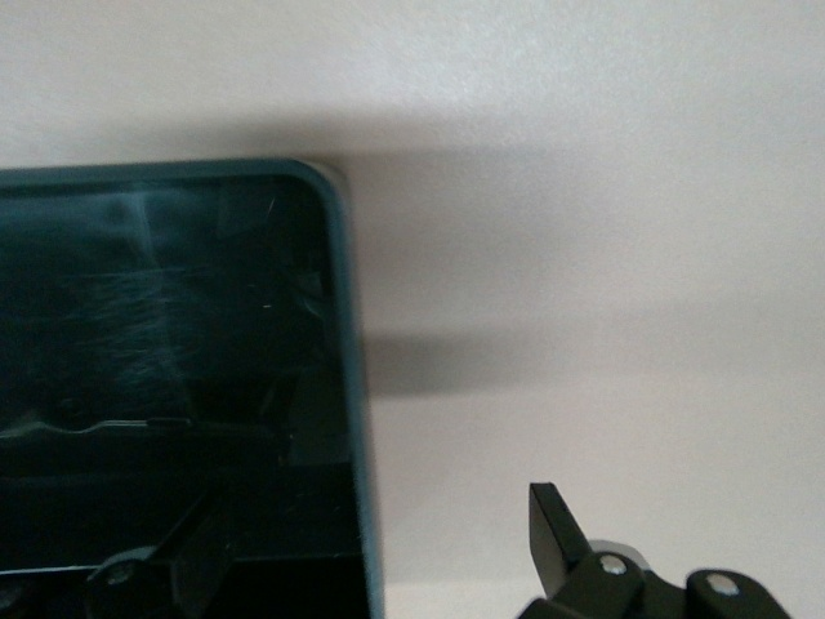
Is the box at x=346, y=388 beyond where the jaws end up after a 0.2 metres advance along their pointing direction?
Nope.
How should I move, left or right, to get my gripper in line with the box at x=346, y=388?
Left.
